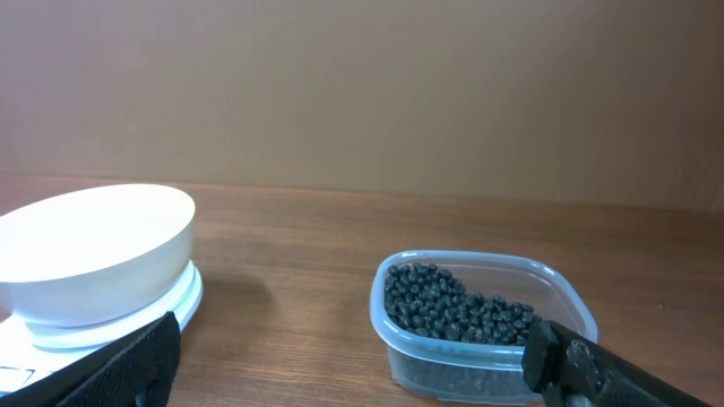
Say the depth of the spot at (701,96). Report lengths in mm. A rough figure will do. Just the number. 521
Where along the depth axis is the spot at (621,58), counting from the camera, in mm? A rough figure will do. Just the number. 509
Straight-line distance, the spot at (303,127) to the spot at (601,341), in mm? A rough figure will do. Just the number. 482
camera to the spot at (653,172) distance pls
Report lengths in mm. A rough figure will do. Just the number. 575
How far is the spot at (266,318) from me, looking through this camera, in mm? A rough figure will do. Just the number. 359
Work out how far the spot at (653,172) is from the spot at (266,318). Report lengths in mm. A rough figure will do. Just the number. 620
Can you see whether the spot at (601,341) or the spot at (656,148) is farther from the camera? spot at (656,148)
